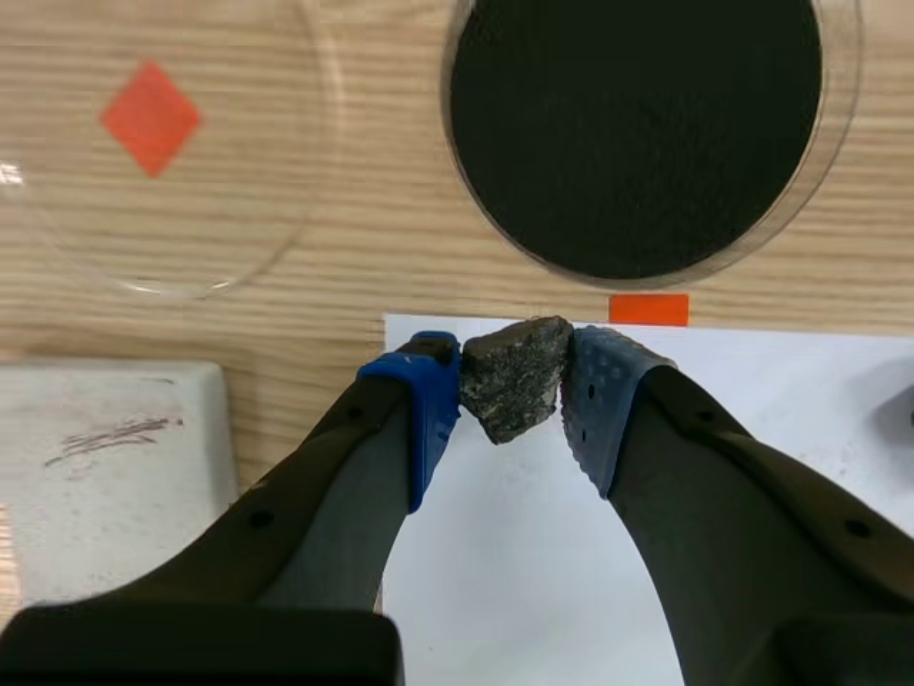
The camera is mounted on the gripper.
Tell me if the mineral at (514, 378) is wider than 0.013 m. Answer in JSON. Answer: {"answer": true}
Camera-to-mineral at (514, 378) range (m)? Answer in JSON. Answer: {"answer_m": 0.140}
Quick one: depth of the black-filled dish at (837, 127) (m)? Answer in JSON. Answer: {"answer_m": 0.131}
